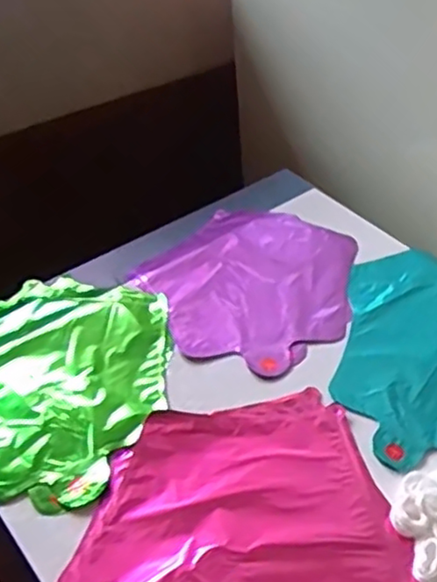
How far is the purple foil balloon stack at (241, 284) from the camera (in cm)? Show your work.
Opposite edges: (126, 283), (347, 283)
True span ≈ 23.1 cm
Span in pixels = 347 - 126 = 221 px
Focal length ≈ 670 px
Distance = focal length × true span / span in pixels = 670 × 23.1 / 221 = 70.0 cm
